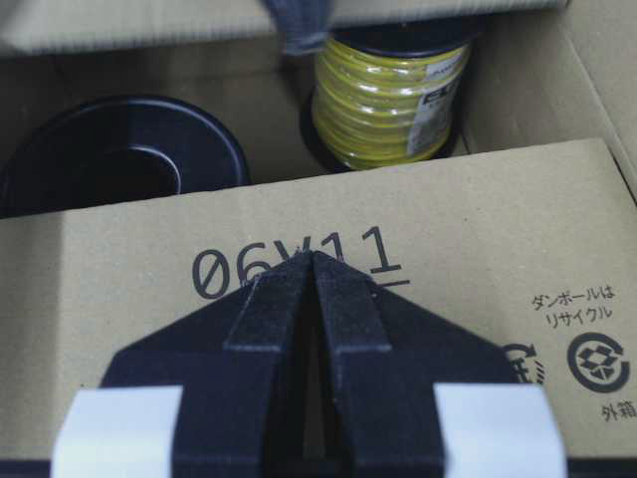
From this vantage point, how far off is point 207,144?
a) 538 mm b) 253 mm c) 369 mm
b
Distance, point 345,347 to point 207,144?
a) 71 mm b) 171 mm c) 264 mm d) 110 mm
b
Do you think point 94,217 or point 458,107 is closer to the camera?
a) point 458,107 b) point 94,217
b
If I'm looking through this camera, how far away is point 542,341?
a) 805 mm b) 367 mm c) 167 mm d) 76 mm
c
which is nearer, point 219,289 or point 345,347
a) point 219,289 b) point 345,347
b
Find the distance between point 162,152 and the camera.
a) 254 mm b) 114 mm c) 170 mm d) 76 mm
a
